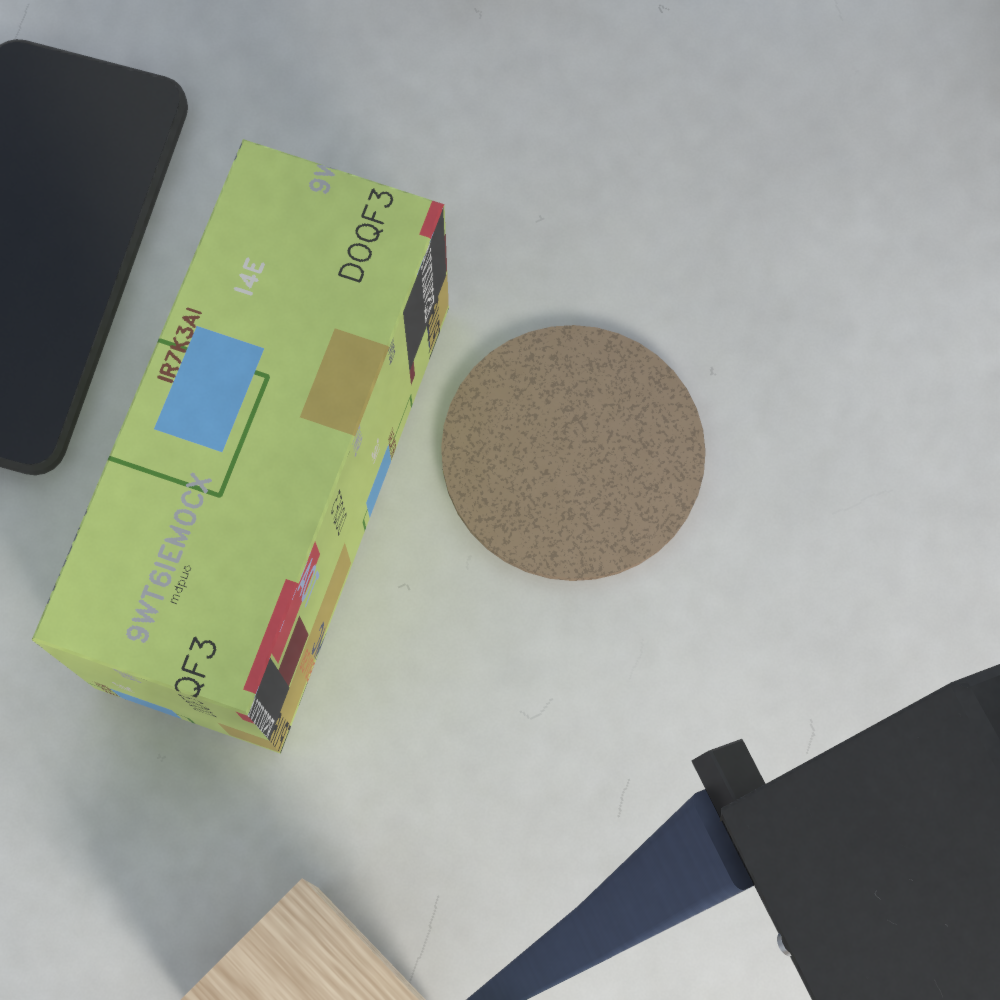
**Question:** Roughly how much farther back than the spot at (569, 963) is the box at (254, 448)?
**Answer:** 11.7 centimetres

**Question:** What is the range offset of the spot at (442, 307) behind the spot at (219, 702)?
**Answer:** 10.8 centimetres

**Question:** Does the coaster at (573, 452) sit beyond the 100 centimetres mark from the camera?
**Answer:** No

**Question:** In this image, is the spot at (225, 236) over 100 centimetres away from the camera?
**Answer:** No

**Question:** From this vantage point, how far off is the spot at (493, 412)?
**Answer:** 60.6 centimetres

**Question:** depth of the spot at (754, 495)
**Answer:** 60.4 centimetres

**Question:** Depth reading at the spot at (616, 529)?
**Answer:** 59.6 centimetres

